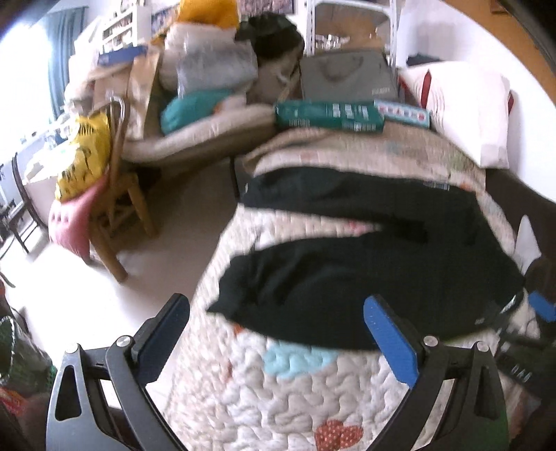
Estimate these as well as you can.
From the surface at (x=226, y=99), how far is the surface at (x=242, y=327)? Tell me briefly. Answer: Around 70.3 cm.
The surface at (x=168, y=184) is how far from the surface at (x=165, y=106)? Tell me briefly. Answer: Best guess: 63.4 cm.
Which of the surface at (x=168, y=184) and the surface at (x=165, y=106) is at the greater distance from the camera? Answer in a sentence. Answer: My answer is the surface at (x=168, y=184).
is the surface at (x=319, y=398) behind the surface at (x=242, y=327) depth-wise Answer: no
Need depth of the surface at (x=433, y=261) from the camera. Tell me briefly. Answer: Depth: 25.3 cm.
